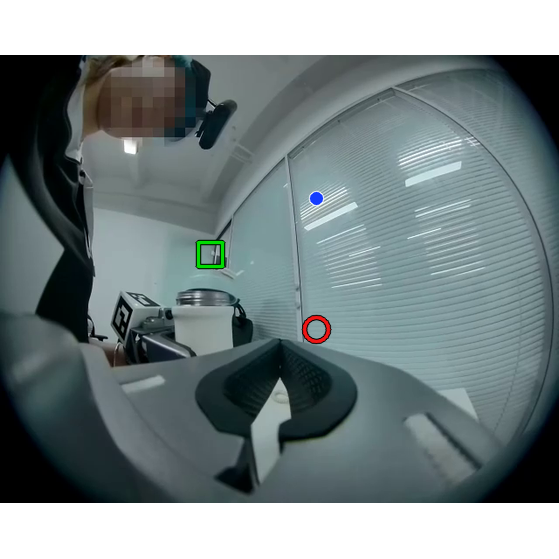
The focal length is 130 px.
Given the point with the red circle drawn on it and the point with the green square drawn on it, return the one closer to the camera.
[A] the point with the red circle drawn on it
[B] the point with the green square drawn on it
A
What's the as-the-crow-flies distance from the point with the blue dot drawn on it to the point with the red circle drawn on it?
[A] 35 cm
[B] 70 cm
B
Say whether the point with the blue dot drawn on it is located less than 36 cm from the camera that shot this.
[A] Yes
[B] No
B
